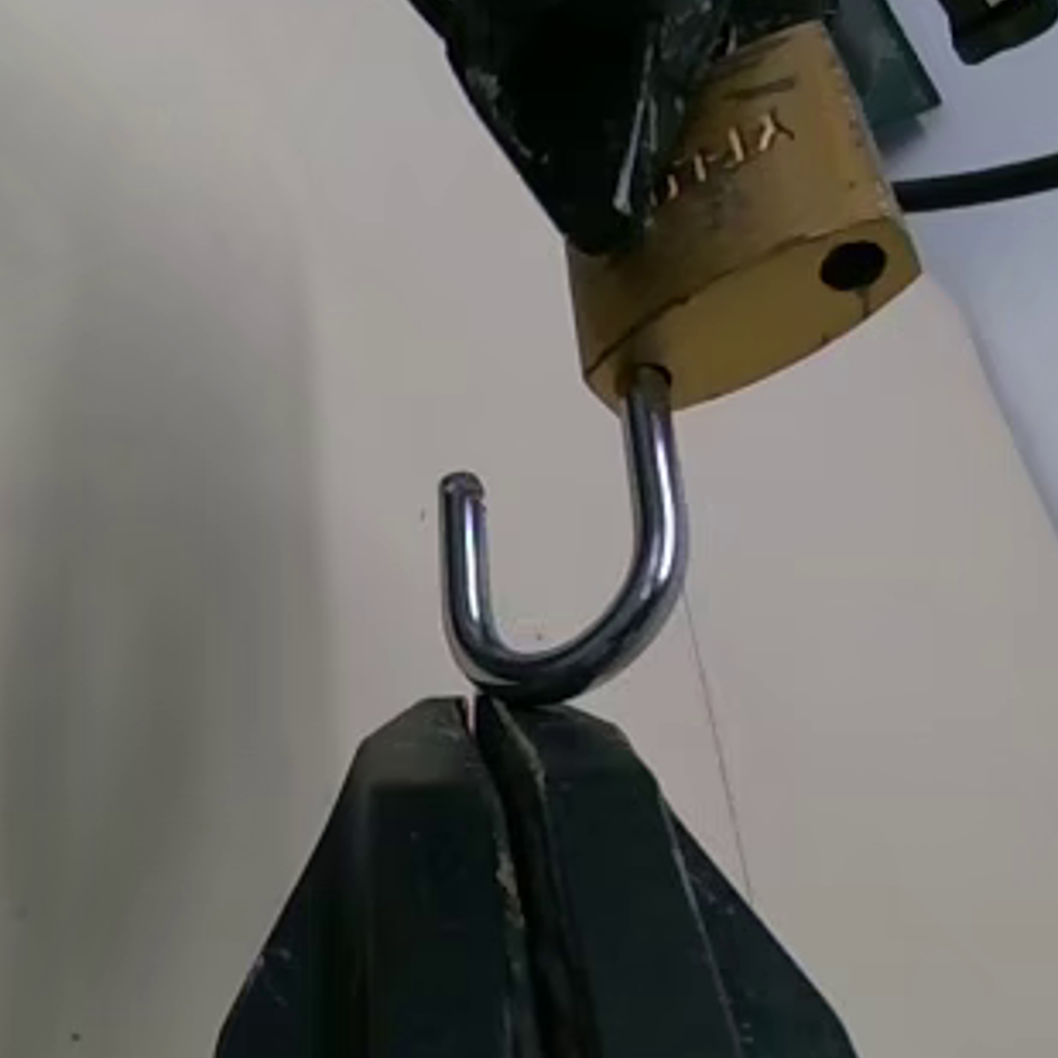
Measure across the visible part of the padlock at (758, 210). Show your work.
Actual span ≈ 2.5 cm
Endpoints: (572, 293), (879, 157)
Span in pixels = √((879 - 572)² + (293 - 157)²) = 336 px
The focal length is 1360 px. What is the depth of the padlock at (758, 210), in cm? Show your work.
Distance from the camera = focal length · actual span / span in pixels = 1360 · 2.5 / 336 = 10.1 cm
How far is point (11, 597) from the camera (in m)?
0.227
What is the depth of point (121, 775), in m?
0.224
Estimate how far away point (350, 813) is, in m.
0.077
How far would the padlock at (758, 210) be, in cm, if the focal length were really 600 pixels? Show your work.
Distance from the camera = focal length · actual span / span in pixels = 600 · 2.5 / 336 = 4.5 cm
